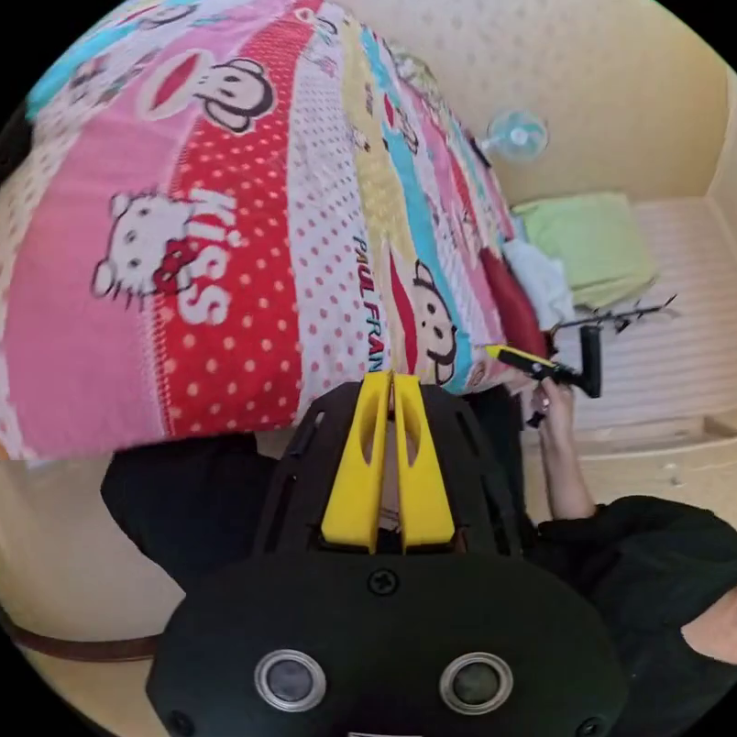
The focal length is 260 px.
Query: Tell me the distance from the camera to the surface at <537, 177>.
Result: Approximately 137.9 centimetres.
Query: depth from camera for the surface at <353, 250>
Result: Approximately 27.7 centimetres.
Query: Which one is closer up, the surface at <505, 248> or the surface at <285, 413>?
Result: The surface at <285, 413>.
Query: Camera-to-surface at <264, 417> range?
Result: Approximately 21.7 centimetres.
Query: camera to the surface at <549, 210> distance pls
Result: Approximately 156.5 centimetres.
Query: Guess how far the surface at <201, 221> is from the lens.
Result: Approximately 15.8 centimetres.
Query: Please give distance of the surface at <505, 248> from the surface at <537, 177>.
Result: Approximately 141.7 centimetres.
